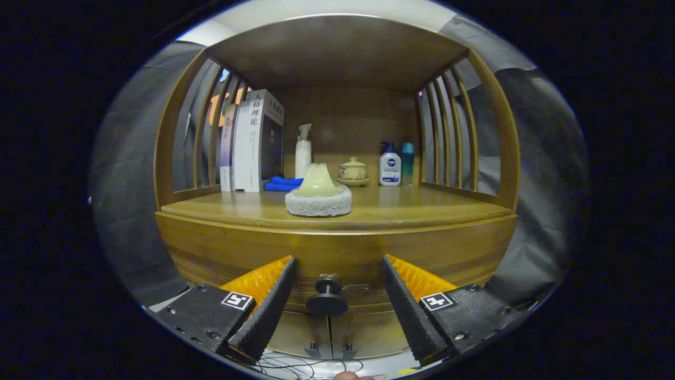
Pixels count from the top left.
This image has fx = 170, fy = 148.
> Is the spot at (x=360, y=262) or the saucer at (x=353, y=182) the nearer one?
spot at (x=360, y=262)
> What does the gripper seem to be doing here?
It seems to be approaching a wooden shelf, perhaps to pick up the brush with the pale handle.
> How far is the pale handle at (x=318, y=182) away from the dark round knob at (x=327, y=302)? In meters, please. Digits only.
0.132
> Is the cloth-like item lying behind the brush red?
No, the item lying behind the brush is blue.
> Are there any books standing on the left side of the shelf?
Yes, there are.
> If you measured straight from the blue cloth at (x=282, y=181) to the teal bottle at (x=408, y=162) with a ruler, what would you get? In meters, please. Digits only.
0.346
